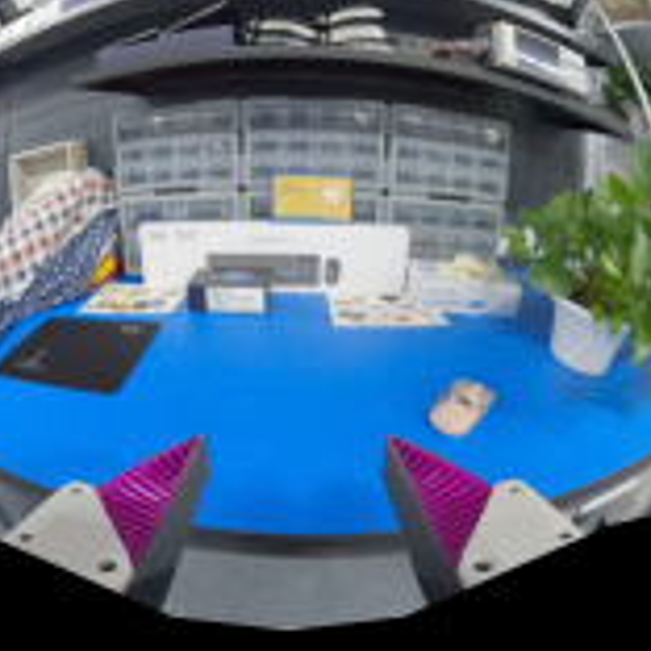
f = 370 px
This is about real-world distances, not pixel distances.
How far do you reckon the spot at pixel (590, 315) is from the spot at pixel (256, 486)?
482 millimetres

Tell which is farther away: the whole tabletop at (281, 411) or the spot at pixel (423, 252). Not visible? Then just say NOT_FOUND.
The spot at pixel (423, 252)

